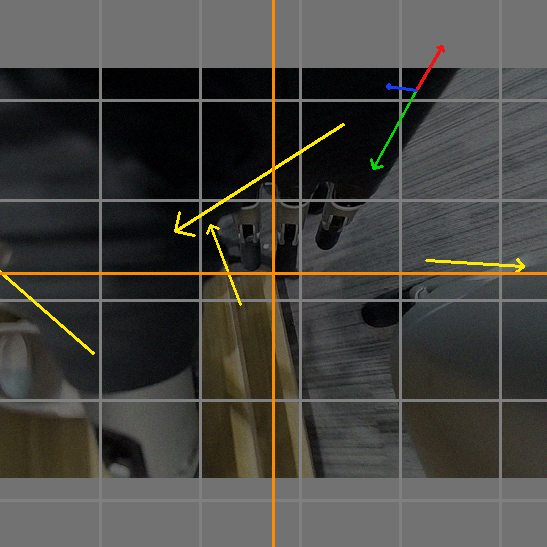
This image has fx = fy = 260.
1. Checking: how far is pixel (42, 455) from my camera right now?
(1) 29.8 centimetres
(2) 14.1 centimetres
1
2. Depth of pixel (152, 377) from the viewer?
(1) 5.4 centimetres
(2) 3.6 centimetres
1
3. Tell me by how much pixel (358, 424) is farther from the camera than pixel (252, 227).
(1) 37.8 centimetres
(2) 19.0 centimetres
1
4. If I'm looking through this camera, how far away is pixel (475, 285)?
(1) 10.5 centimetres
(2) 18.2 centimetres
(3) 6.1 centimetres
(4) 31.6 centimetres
1
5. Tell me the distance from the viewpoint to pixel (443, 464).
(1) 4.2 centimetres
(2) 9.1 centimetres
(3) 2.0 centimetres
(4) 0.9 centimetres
2
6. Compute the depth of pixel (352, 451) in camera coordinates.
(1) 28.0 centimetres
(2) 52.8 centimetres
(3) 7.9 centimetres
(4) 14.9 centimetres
2
